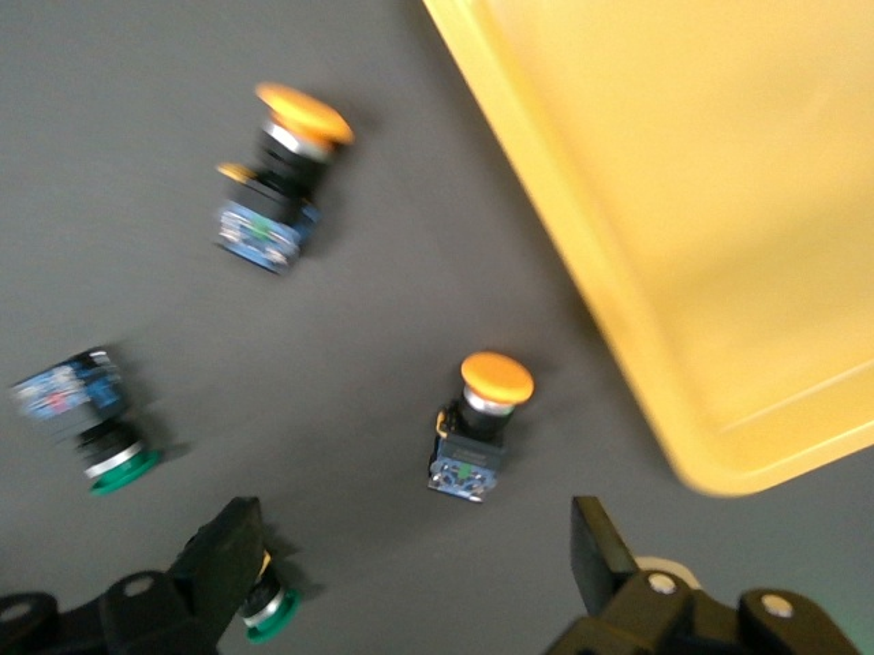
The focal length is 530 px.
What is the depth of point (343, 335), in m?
0.29
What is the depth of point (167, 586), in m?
0.11
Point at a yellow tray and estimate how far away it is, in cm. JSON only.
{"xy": [687, 142], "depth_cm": 24.8}
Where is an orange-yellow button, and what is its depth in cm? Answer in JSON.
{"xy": [493, 375], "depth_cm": 27.1}
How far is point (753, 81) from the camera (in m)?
0.24
